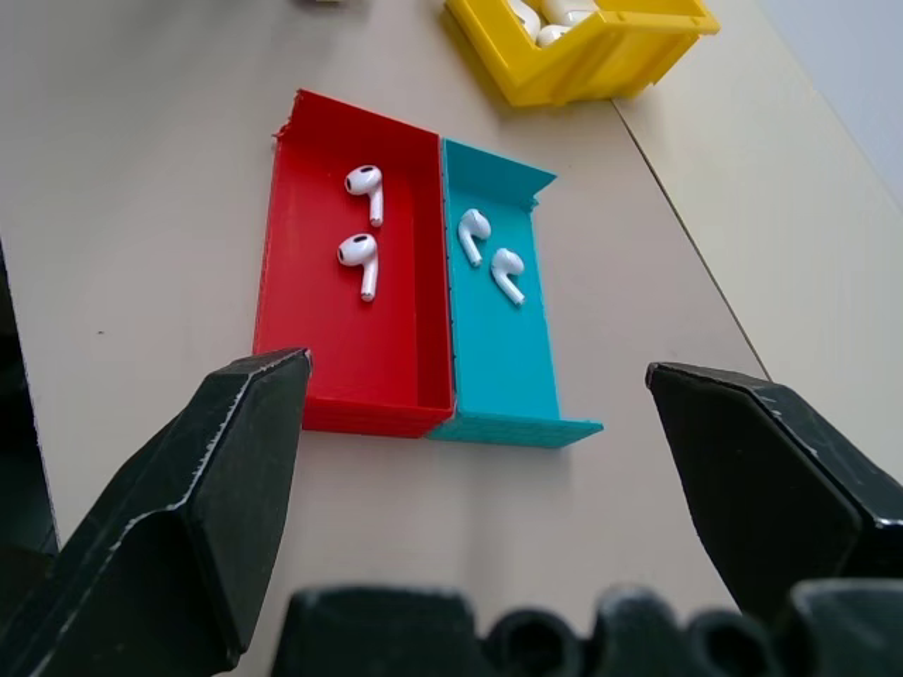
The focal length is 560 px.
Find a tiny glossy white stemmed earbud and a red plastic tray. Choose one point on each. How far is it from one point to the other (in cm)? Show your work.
Tiny glossy white stemmed earbud: pixel (474, 224), depth ≈ 29.2 cm
Red plastic tray: pixel (381, 380), depth ≈ 24.1 cm
Gap in the image plane ≈ 8.8 cm
Depth gap = 29.2 − 24.1 = 5.1 cm
Distance = √(gap in the image plane² + depth gap²) = √(8.8² + 5.1²) = 10.2 cm
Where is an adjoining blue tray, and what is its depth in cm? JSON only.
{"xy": [505, 394], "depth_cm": 26.5}
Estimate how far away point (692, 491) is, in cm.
8.9
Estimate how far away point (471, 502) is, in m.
0.235
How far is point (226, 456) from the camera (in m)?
0.065
